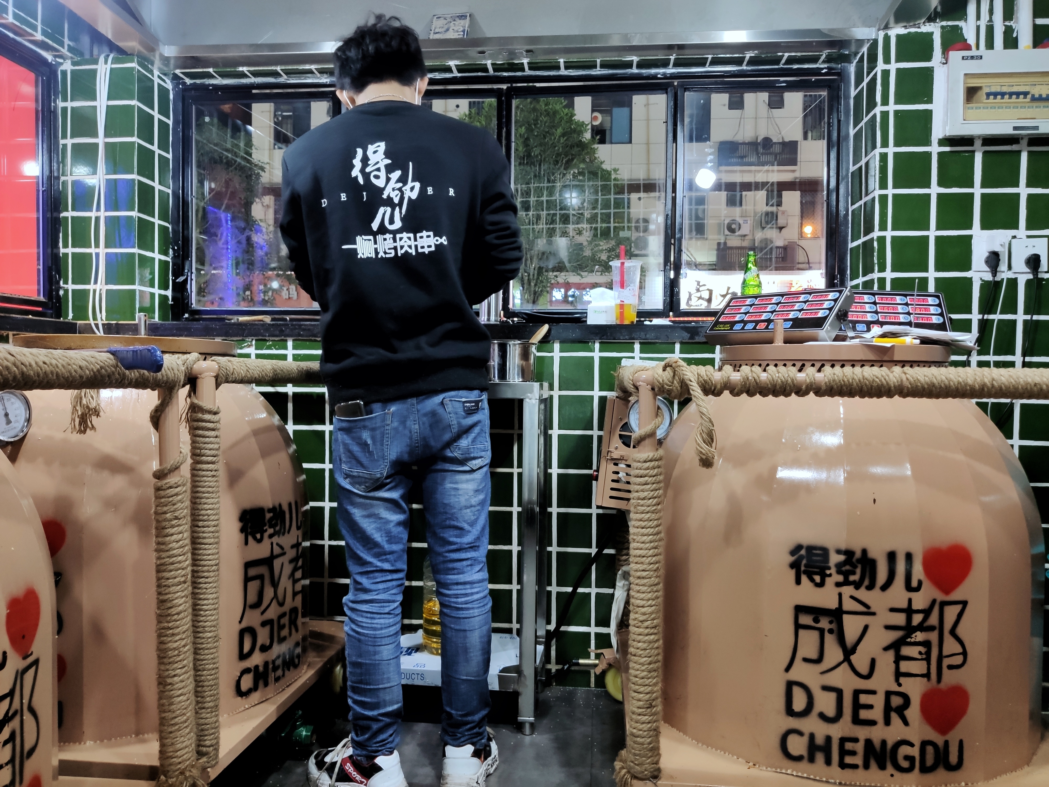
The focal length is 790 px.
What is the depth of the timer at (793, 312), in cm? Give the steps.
Opposite edges: (711, 322), (847, 311)
Real size: about 26.4 cm
Size in pixels = sqrt((847 - 711)^2 + (322 - 311)^2) = 136 px
Depth = focal length * real size / size in pixels = 790 * 26.4 / 136 = 153.4 cm
